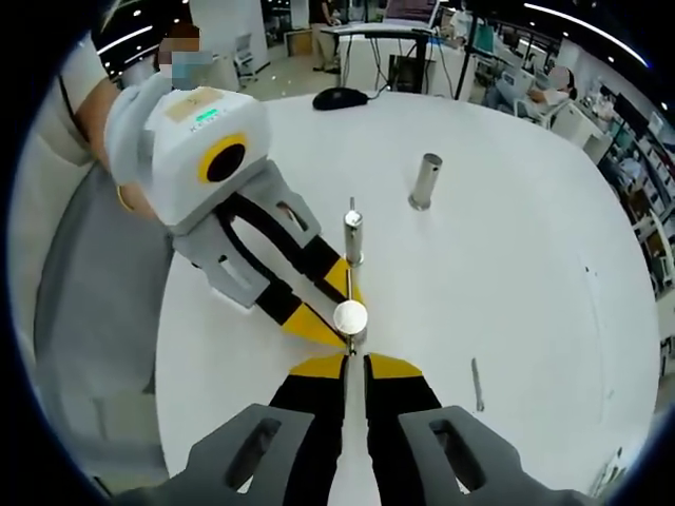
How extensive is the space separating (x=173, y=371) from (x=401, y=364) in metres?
0.22

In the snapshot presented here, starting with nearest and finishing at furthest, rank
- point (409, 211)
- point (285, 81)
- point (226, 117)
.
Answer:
point (226, 117)
point (409, 211)
point (285, 81)

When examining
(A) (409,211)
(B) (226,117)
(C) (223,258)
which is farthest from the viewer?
(A) (409,211)

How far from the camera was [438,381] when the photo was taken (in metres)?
0.15

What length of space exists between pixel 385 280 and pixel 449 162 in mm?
213

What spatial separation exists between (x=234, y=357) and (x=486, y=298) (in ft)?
0.80

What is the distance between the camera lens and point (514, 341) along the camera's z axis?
0.540 ft

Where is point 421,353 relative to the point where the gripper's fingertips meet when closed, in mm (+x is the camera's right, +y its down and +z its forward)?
(56, 19, 42)

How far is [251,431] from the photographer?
47mm

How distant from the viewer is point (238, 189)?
4.85 inches

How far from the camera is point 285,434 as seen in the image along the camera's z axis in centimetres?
4.9

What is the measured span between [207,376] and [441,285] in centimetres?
23.7

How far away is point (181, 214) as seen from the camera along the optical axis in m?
0.08

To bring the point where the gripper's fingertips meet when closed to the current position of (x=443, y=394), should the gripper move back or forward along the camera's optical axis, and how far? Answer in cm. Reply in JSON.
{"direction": "forward", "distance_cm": 2.3}

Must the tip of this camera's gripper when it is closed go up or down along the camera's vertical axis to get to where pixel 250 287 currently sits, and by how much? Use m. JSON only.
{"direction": "up", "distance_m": 0.044}

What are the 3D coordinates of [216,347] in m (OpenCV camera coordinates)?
(-0.122, 0.084, 0.168)

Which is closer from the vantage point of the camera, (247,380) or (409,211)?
(247,380)

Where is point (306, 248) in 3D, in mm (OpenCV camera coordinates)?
(-27, -5, 142)

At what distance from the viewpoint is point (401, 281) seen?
199 mm

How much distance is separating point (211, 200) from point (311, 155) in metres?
0.22

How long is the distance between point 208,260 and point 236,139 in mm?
71

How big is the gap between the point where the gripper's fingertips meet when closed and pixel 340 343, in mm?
20

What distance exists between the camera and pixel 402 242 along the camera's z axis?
218 mm

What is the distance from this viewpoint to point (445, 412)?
0.05m

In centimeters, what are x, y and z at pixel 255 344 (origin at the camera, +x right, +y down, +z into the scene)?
(-8.1, 7.6, 17.2)

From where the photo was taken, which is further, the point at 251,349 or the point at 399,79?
the point at 399,79
